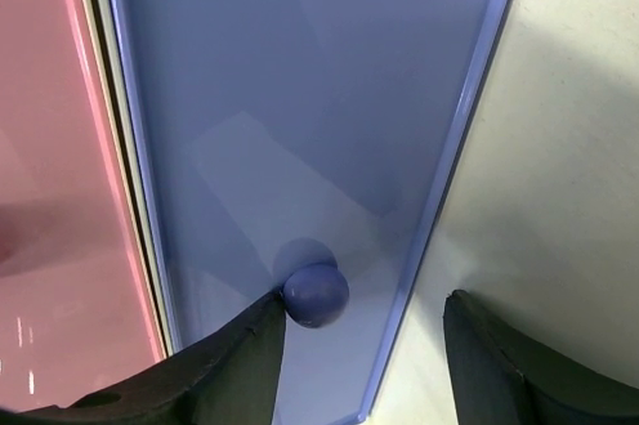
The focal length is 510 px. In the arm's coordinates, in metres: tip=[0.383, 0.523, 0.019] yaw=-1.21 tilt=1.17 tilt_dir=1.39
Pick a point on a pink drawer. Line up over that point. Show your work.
Pink drawer: at (61, 327)
Where the gripper would land: (363, 298)
Error right in the picture ≈ -0.011 m
Error up in the picture ≈ 0.006 m (measured in the arm's xy plane; from this camera angle, the point appears below the landing spot)
Picture right, in the arm's axes = (cos(yaw), sin(yaw)) = (cos(-1.21), sin(-1.21)) = (0.353, -0.936)
Picture up, in the arm's axes = (-sin(yaw), cos(yaw)) = (0.936, 0.353)
Move = error right × picture right + error up × picture up = -0.011 × (0.353, -0.936) + 0.006 × (0.936, 0.353) = (0.002, 0.012) m
Goal = tip + move = (0.383, 0.523) + (0.002, 0.012) = (0.385, 0.535) m
Distance to move = √(0.002² + 0.012²) = 0.012 m
Already lined up (within 0.02 m)? 0.012 < 0.02, so yes
